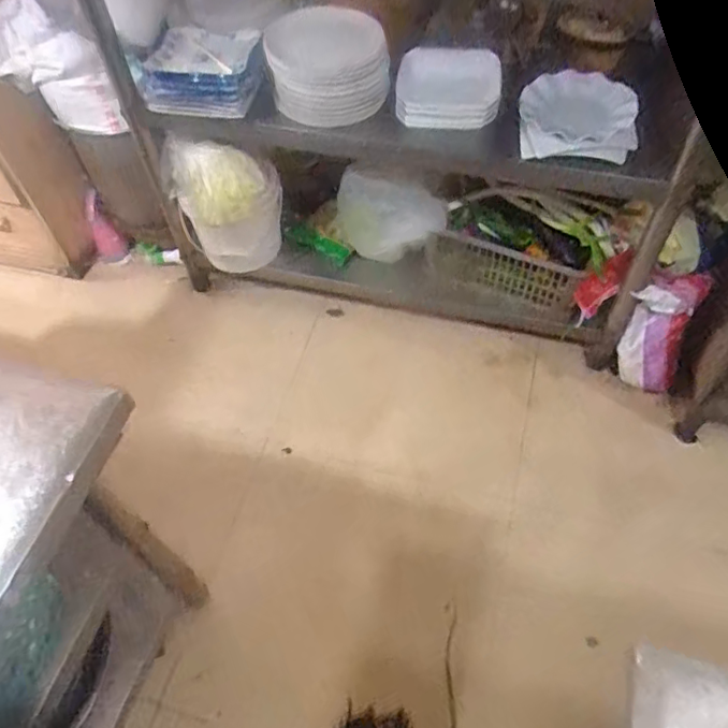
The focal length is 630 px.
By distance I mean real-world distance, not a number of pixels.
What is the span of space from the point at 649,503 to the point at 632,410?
0.226 metres

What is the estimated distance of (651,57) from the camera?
1.254m

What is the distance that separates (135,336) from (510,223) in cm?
98.6

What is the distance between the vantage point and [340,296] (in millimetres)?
1742

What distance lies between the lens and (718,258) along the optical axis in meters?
1.305

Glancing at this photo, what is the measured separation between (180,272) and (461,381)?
2.878ft

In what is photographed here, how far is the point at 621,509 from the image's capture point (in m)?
1.488

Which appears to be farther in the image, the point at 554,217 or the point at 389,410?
the point at 389,410

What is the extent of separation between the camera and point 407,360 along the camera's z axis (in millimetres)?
1682

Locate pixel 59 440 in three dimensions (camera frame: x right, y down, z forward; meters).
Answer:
(-0.330, 0.083, 0.682)

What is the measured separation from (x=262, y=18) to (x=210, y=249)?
557 millimetres

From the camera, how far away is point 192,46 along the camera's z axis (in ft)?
4.332

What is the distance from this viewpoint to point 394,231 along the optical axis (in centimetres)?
160.4

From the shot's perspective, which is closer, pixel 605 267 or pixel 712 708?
pixel 712 708

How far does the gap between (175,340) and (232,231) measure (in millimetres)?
317

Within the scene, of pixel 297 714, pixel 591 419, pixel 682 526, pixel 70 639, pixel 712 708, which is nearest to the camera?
pixel 712 708

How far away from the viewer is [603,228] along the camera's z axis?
1.437 meters

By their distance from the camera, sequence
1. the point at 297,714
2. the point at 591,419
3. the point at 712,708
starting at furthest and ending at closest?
the point at 591,419, the point at 297,714, the point at 712,708

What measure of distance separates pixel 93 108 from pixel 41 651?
1216 millimetres

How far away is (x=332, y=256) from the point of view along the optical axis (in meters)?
1.717

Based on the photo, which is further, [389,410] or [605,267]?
[389,410]

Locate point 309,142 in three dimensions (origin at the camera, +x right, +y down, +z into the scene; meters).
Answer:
(-0.124, -0.506, 1.436)

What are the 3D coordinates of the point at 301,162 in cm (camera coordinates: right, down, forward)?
(-14.8, -47.5, 148.4)
